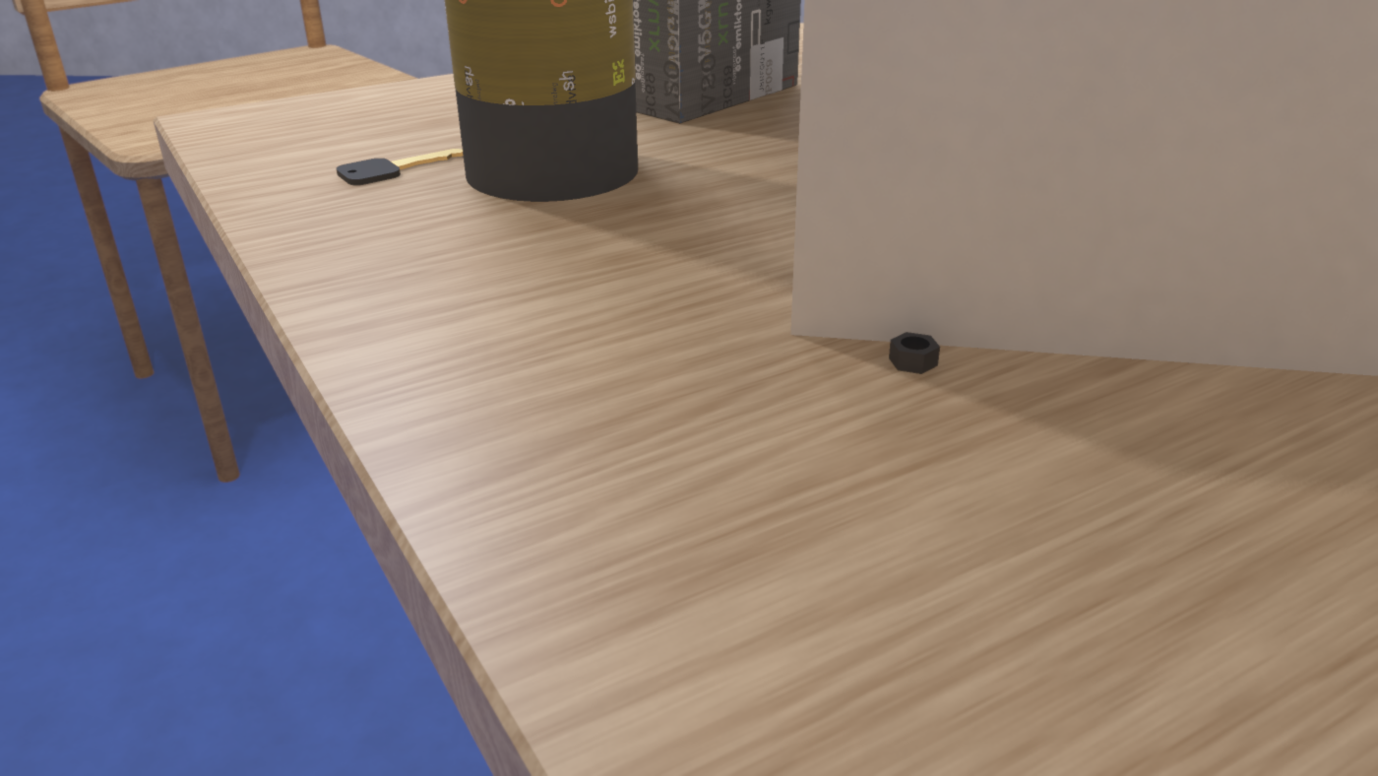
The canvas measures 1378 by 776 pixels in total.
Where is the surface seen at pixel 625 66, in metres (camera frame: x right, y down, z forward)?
(-0.026, -0.131, 0.444)

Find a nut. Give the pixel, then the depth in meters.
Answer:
(913,353), 0.318 meters

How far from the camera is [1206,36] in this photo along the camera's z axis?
0.920 feet

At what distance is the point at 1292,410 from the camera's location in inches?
11.88

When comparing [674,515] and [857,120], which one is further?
[857,120]

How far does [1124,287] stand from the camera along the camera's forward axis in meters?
0.317

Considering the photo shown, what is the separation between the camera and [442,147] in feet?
1.683

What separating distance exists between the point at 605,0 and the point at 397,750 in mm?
877

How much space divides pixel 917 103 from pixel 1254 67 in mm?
86

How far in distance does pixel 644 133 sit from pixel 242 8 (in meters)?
3.216

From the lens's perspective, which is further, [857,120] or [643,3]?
[643,3]

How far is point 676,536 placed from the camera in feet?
0.840

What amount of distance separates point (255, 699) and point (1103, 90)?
1104 mm

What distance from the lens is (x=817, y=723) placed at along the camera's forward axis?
206 millimetres

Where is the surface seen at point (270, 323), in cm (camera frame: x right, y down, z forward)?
(-13.9, -2.1, 35.9)

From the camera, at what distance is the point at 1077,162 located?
11.89 inches

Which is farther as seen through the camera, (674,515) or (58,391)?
(58,391)

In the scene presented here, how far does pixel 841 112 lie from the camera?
0.306 metres
